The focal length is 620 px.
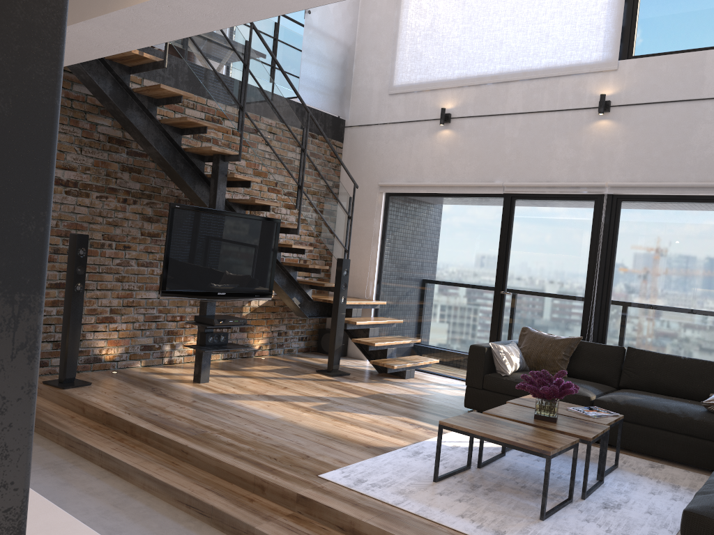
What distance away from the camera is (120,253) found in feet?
18.3

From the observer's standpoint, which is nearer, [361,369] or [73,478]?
[73,478]

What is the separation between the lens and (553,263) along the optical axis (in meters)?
6.20

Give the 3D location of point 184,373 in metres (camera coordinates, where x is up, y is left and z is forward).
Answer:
(-0.90, 1.61, 5.77)

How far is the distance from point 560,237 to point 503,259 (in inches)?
25.0

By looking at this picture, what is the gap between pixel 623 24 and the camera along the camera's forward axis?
581 cm

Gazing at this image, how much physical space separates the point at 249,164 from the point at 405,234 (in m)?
1.97

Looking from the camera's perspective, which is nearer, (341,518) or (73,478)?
(341,518)

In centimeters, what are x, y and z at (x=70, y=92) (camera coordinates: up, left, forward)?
(152, 236, 508)

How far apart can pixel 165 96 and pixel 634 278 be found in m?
4.43

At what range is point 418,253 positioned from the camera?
7.16 m

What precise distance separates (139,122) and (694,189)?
474cm

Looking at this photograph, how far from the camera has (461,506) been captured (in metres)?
3.16

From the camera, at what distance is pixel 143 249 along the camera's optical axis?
5.75 metres

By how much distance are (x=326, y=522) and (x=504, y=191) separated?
4363 mm

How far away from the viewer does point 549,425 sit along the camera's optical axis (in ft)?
11.8

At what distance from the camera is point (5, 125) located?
0.43 meters

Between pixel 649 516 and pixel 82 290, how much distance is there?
167 inches

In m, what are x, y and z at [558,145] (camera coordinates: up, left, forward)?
(1.31, -1.99, 6.12)

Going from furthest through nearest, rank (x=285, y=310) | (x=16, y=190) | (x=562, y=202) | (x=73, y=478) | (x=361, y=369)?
(x=285, y=310), (x=361, y=369), (x=562, y=202), (x=73, y=478), (x=16, y=190)

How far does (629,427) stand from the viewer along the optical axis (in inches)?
176

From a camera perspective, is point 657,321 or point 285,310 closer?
point 657,321

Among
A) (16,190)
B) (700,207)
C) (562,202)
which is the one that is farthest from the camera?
(562,202)
